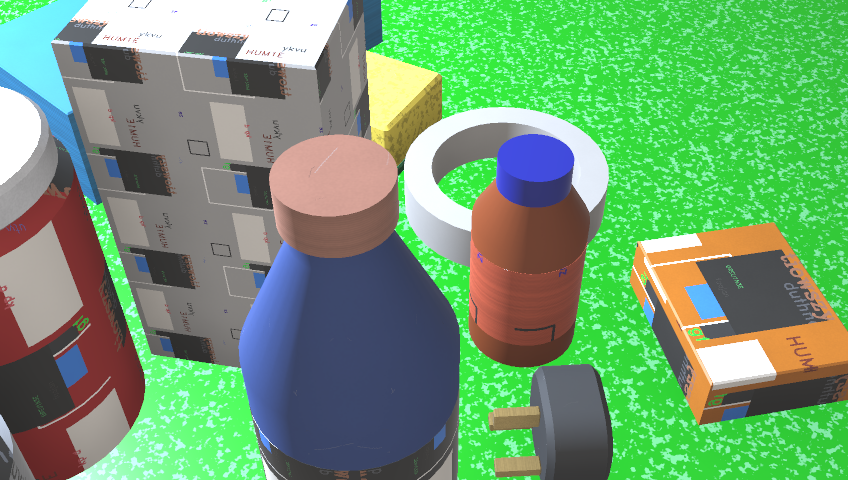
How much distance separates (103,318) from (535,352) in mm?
180

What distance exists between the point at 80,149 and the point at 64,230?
0.561ft

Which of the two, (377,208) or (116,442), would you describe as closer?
(377,208)

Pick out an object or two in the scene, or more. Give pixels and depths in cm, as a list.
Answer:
- plug (561, 426): 35.4 cm

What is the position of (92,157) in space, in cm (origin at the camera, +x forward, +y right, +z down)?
(35.3, -12.2, -3.0)

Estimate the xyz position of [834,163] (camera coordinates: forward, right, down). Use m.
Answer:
(0.525, 0.226, -0.042)

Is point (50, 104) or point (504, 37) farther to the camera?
point (504, 37)

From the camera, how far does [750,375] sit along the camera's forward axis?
38.4 cm

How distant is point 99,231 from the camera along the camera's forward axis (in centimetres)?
49.2

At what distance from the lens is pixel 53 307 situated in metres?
0.329

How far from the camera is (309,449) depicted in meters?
0.250

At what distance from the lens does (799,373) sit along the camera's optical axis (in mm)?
387

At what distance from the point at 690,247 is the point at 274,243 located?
19.4cm

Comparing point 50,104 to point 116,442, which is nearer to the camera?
point 116,442

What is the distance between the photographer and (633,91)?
577 mm

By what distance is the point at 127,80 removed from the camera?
324 millimetres

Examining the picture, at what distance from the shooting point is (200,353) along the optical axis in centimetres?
42.3

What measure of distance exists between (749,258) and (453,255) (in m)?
0.138
